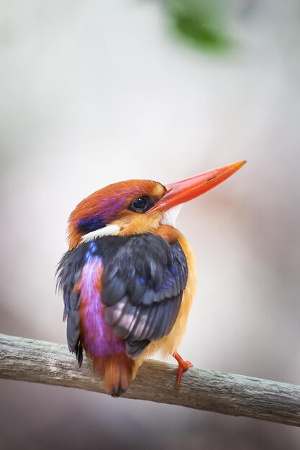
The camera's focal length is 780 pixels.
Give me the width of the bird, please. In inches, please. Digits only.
2.1
